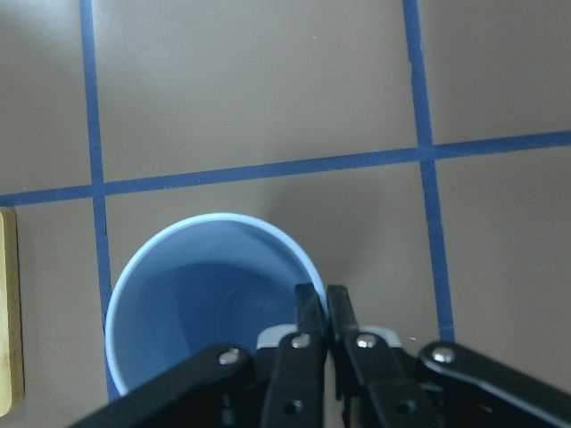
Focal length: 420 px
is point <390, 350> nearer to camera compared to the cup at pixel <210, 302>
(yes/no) yes
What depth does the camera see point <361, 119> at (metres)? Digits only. 0.270
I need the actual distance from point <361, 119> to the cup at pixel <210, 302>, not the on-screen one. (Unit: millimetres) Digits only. 148
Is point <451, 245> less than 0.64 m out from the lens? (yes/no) yes
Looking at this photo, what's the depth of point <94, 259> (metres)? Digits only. 0.291
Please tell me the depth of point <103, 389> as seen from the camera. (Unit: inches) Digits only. 11.4
